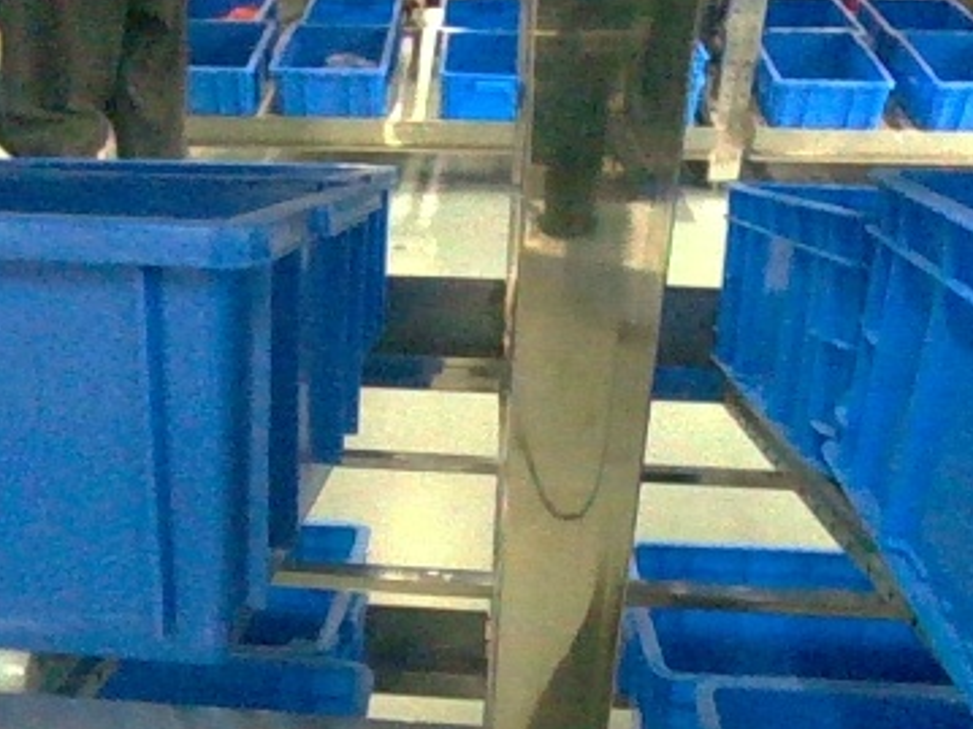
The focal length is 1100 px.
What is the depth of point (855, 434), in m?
0.618
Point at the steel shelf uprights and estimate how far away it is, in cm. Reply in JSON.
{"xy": [589, 364], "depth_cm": 30.3}
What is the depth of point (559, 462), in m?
0.318
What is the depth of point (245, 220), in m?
0.390
